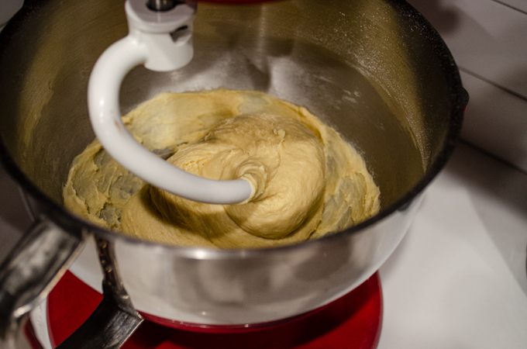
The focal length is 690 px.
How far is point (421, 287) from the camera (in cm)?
38.7
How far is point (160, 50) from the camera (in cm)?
26.5
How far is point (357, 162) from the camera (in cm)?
38.0
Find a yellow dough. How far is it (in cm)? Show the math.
Position in the image: (229, 150)
Edge pixels: (68, 175), (370, 175)
Size in the image = 370 - 68 = 302 px
True size: about 16.0 cm
Distance = focal length * true size / size in the image = 690 * 16.0 / 302 = 36.6 cm
